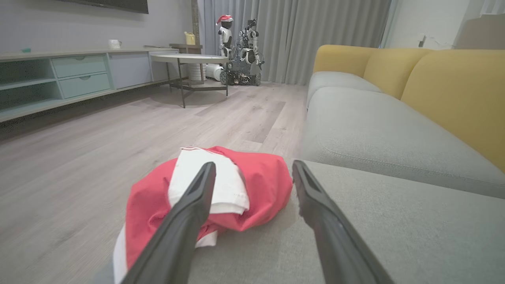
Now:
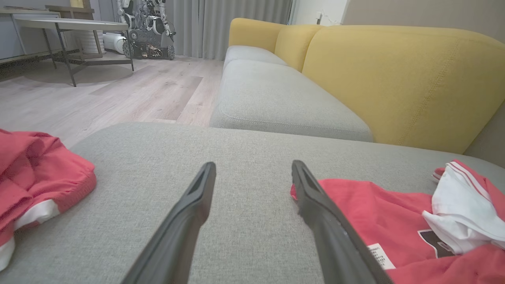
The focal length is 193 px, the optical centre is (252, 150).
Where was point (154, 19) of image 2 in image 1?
[247, 51]
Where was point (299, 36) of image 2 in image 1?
[399, 61]
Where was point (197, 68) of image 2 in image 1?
[280, 93]
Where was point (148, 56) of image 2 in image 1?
[239, 82]
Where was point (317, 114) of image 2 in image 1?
[436, 156]
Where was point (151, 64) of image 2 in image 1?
[241, 90]
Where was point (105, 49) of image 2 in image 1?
[206, 77]
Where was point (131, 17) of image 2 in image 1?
[228, 50]
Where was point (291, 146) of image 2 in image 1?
[420, 199]
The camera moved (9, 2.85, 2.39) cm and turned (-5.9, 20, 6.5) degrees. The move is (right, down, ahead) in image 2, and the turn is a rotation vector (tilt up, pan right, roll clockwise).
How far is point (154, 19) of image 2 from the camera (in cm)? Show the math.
Same point in image 1: (247, 51)
Lens distortion: small
With the camera's turn undone = (247, 51) rotated by (5.9, -20, -6.5) degrees = (159, 19)
Parallax in x = 159 - 154 = 5 px, too small to triangulate
Depth ~ 270.9 cm
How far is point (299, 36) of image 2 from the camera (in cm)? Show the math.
Same point in image 1: (399, 61)
Lens distortion: small
With the camera's turn undone = (399, 61) rotated by (5.9, -20, -6.5) degrees = (307, 42)
Parallax in x = 307 - 299 = 8 px, too small to triangulate
Depth ~ 162.1 cm
